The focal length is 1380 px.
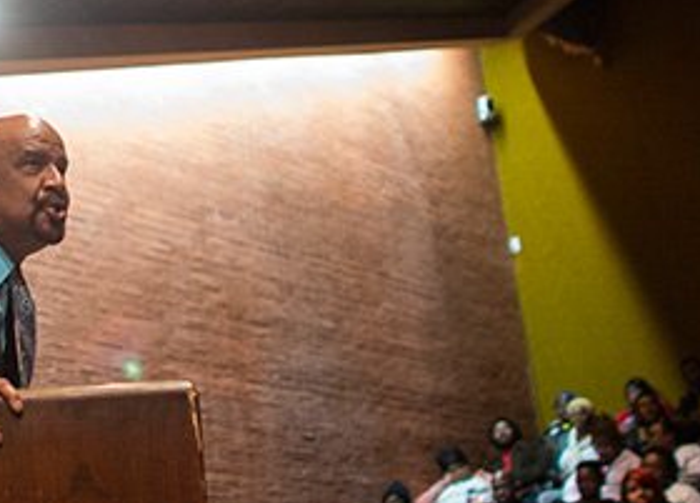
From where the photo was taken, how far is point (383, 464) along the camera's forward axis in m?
10.0

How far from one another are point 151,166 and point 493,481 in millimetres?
3115

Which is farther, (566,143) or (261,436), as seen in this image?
(566,143)

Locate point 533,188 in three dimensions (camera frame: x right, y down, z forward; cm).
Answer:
(158, -53, 1195)

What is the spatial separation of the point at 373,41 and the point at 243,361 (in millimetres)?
2365

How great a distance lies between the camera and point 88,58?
25.0ft

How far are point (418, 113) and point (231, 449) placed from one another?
3.86 m

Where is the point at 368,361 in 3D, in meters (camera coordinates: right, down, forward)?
(0.14, 0.82, 10.23)

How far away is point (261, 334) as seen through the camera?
31.3 feet

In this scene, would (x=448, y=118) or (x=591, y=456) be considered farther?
(x=448, y=118)

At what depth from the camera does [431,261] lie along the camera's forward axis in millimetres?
11182

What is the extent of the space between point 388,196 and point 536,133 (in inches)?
65.9

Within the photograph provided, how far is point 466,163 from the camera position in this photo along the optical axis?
1194cm

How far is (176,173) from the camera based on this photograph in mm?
9398

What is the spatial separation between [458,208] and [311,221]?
1875mm

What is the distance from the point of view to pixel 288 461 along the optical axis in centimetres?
932

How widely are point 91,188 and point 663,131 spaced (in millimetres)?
4665

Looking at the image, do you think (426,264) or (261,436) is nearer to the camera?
(261,436)

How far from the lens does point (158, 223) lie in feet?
30.1

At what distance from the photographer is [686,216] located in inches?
425

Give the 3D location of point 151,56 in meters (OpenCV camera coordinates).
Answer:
(-1.13, -1.10, 7.97)
